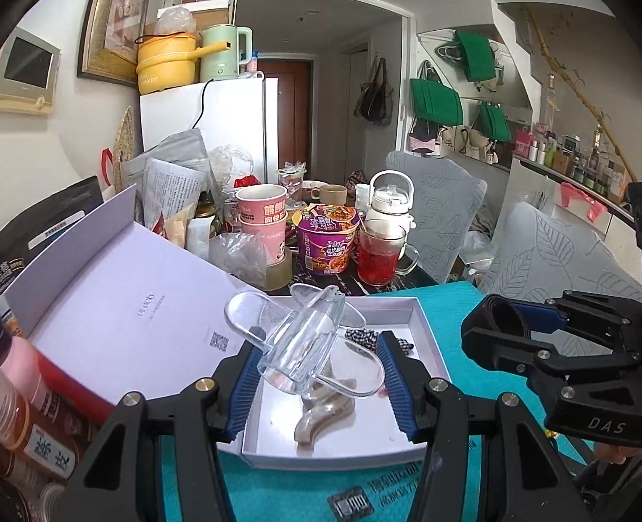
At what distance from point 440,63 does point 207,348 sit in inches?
92.57

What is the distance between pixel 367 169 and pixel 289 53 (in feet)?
7.332

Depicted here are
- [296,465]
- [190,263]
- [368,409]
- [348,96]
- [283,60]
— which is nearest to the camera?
[296,465]

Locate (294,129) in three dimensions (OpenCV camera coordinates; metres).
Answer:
(-0.391, -1.968, 3.492)

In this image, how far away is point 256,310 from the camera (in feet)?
0.364

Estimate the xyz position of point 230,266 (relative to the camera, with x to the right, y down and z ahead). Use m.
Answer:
(-0.125, 0.007, 0.340)

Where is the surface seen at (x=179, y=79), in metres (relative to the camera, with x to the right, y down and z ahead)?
(-0.475, -0.620, 0.614)

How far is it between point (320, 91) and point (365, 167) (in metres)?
1.660

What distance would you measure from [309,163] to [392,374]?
12.957 ft

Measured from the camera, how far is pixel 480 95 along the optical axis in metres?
1.693

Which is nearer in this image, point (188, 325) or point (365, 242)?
point (188, 325)

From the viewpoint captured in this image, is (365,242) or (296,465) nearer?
(296,465)

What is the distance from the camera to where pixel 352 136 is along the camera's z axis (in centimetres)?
267.1

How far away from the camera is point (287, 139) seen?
354.3cm

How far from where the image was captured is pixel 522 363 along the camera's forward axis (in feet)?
0.281

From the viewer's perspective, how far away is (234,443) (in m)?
0.175

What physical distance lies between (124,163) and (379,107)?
6.590 feet

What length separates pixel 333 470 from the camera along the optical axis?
203 mm

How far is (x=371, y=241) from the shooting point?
0.447m

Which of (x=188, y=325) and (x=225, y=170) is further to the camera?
(x=225, y=170)

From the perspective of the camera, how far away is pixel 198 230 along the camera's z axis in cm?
34.6

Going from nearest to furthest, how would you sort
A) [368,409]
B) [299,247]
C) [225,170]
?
1. [368,409]
2. [299,247]
3. [225,170]

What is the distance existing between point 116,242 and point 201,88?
724 millimetres
